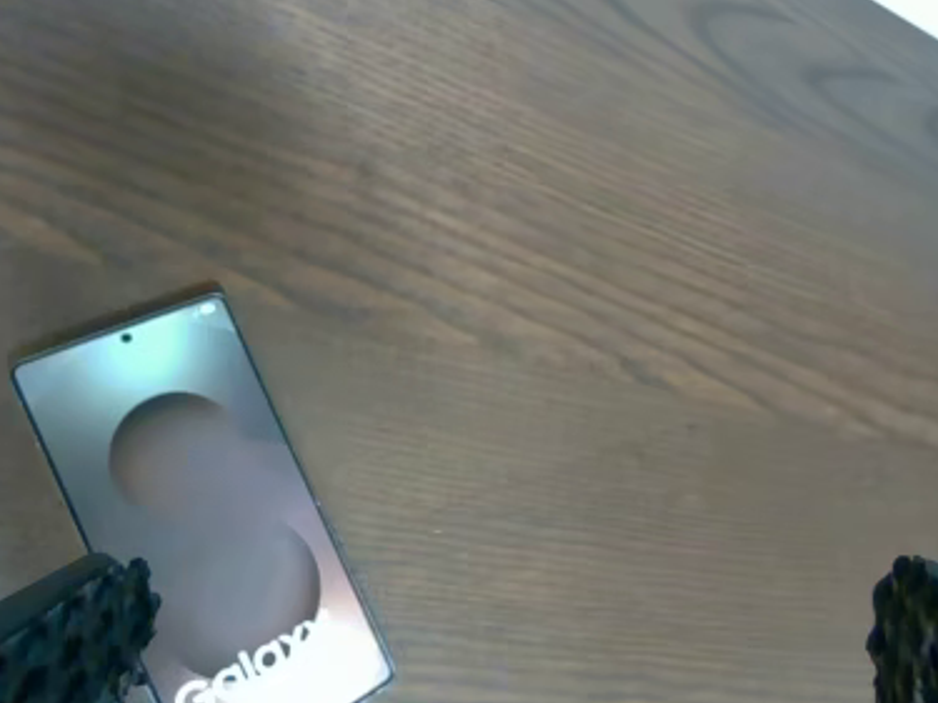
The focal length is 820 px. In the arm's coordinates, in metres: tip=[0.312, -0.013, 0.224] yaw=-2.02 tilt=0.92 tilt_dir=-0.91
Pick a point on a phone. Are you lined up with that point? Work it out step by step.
Phone: at (176, 469)
Going straight down, the gripper lands at: (176, 595)
Gap right in the image ≈ -0.006 m
Gap up in the image ≈ 0.043 m
Image right, in the arm's axes = (cos(yaw), sin(yaw)) = (cos(-2.02), sin(-2.02)) = (-0.434, -0.901)
Image up, in the arm's axes = (-sin(yaw), cos(yaw)) = (0.901, -0.434)
Move = gap right * image right + gap up * image up = -0.006 * (-0.434, -0.901) + 0.043 * (0.901, -0.434) = (0.041, -0.013) m
New position = tip + move = (0.312, -0.013) + (0.041, -0.013) = (0.353, -0.026) m
Length of the move = sqrt(0.041^2 + (-0.013)^2) = 0.043 m
Lined up (within 0.02 m)? 0.043 >= 0.02, so no
